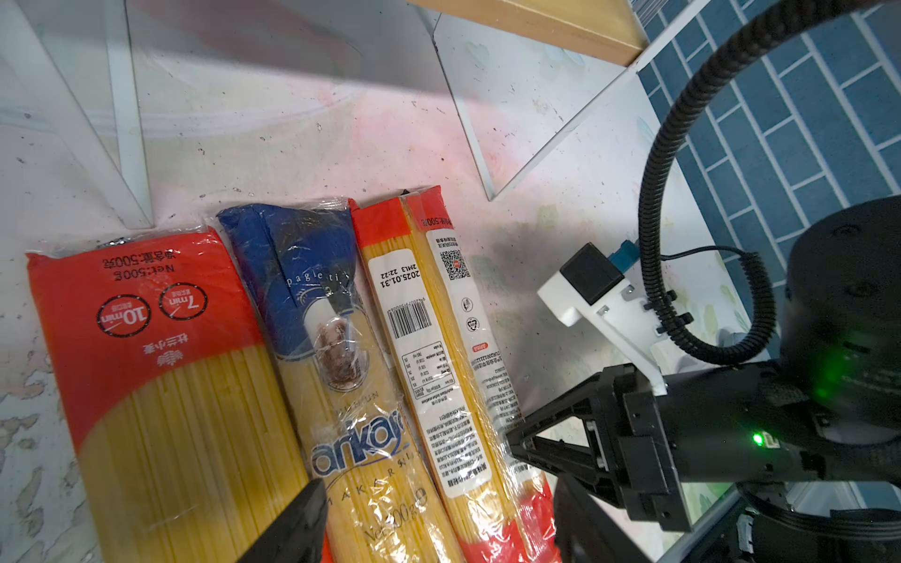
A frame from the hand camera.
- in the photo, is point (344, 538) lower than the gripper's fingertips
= yes
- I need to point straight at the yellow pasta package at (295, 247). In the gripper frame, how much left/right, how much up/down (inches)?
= left: 3.5, up: 1.1
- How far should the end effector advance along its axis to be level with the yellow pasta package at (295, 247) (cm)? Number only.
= 12.8
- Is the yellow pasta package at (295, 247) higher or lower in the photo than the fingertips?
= higher
